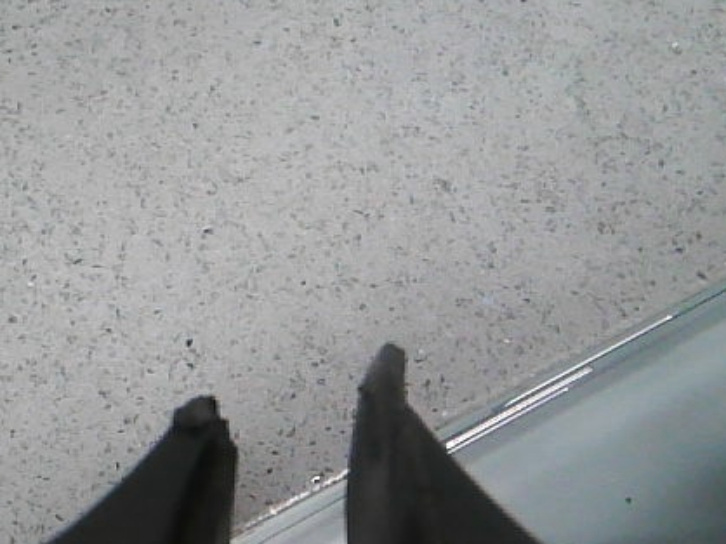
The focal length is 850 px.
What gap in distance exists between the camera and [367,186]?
317 millimetres

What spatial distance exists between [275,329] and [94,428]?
0.223 ft

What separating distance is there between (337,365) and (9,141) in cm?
14.7

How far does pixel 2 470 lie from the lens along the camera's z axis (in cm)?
26.8

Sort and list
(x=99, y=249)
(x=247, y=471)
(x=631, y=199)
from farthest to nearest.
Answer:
(x=631, y=199) → (x=99, y=249) → (x=247, y=471)

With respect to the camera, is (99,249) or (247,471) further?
(99,249)

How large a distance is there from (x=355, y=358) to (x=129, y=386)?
0.252 ft

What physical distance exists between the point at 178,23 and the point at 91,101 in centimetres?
4.8

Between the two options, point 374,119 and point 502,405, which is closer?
point 502,405

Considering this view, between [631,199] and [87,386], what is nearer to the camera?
[87,386]

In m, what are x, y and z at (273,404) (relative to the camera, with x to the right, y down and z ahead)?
(-0.030, 0.044, 0.284)

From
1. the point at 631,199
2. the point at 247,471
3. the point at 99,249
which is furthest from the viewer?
the point at 631,199

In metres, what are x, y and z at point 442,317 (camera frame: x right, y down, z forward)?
(0.028, 0.016, 0.301)

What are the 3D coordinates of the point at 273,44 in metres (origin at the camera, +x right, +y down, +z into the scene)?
(-0.035, -0.090, 0.335)

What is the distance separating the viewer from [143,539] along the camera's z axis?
80 mm

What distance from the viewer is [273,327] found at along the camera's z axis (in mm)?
294

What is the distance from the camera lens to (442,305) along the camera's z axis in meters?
0.303

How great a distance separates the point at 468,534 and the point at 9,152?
10.72 inches

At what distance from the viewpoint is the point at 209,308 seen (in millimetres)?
294

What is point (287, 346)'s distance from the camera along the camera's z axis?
0.292m

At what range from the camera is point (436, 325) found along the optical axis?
300 millimetres

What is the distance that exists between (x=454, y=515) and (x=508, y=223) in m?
0.236

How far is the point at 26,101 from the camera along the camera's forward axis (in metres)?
0.315
